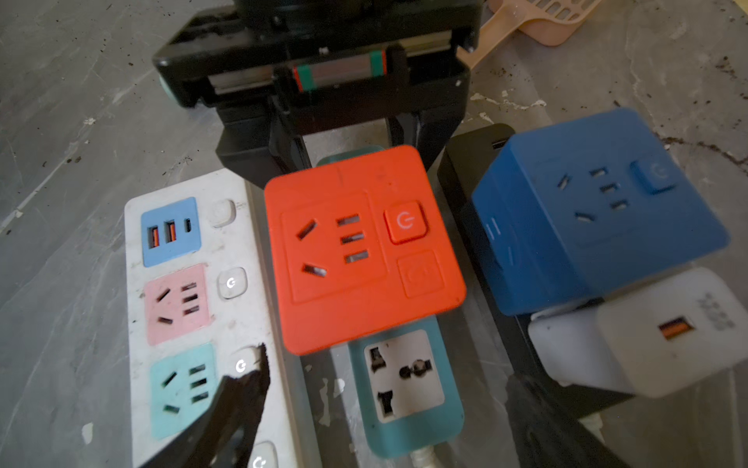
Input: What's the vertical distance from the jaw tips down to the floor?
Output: ~0.07 meters
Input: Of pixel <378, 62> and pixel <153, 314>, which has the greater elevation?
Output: pixel <378, 62>
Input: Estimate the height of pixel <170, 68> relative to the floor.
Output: ~0.12 meters
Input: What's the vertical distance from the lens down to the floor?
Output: ~0.18 meters
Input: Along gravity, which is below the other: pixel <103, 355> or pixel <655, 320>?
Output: pixel <103, 355>
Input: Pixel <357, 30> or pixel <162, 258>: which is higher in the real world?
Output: pixel <357, 30>
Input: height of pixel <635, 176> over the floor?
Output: ~0.09 meters
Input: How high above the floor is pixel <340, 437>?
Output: ~0.00 meters
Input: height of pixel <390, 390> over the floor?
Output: ~0.03 meters
